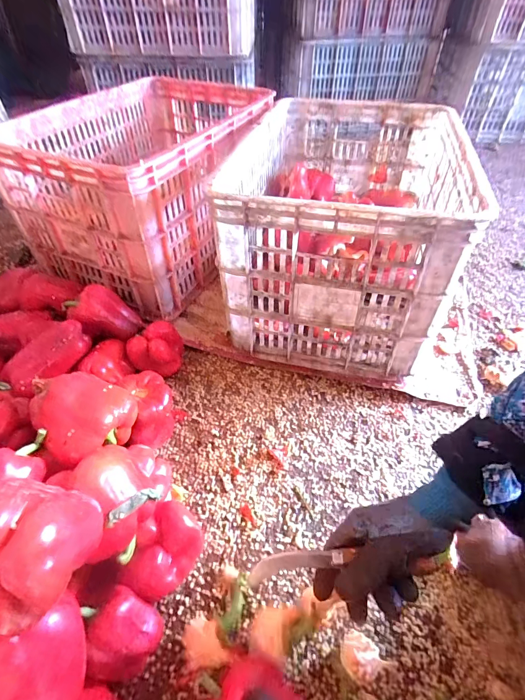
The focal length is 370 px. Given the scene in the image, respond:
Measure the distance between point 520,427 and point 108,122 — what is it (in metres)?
0.984

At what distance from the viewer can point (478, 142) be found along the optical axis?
1.349 m

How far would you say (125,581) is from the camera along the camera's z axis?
38.1cm

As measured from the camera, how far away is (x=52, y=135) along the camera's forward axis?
74.3cm

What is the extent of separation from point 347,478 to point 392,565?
0.607 feet

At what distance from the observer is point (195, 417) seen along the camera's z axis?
0.588m

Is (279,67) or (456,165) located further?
(279,67)

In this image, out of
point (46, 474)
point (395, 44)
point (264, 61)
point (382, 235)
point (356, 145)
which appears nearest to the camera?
point (46, 474)

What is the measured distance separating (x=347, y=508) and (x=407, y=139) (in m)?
0.762

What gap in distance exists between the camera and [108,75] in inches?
44.28

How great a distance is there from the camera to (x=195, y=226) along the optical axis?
0.697m

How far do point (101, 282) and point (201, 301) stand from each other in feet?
0.638

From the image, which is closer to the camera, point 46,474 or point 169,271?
point 46,474

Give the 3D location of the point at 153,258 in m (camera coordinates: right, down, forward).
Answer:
(-0.181, -0.153, 0.611)

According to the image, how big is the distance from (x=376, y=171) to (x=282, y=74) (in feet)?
3.018

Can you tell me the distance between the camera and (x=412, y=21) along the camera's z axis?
4.077 ft

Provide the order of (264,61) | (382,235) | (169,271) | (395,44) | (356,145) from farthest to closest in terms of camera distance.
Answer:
(264,61)
(395,44)
(356,145)
(169,271)
(382,235)

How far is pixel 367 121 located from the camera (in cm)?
78.5

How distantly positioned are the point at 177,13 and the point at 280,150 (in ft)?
1.991

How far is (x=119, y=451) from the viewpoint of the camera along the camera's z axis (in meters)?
0.411

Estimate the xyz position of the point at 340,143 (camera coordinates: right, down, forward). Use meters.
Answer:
(0.174, -0.463, 0.823)

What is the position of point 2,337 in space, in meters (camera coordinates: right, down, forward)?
(-0.445, -0.022, 0.627)

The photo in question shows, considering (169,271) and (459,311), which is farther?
(459,311)
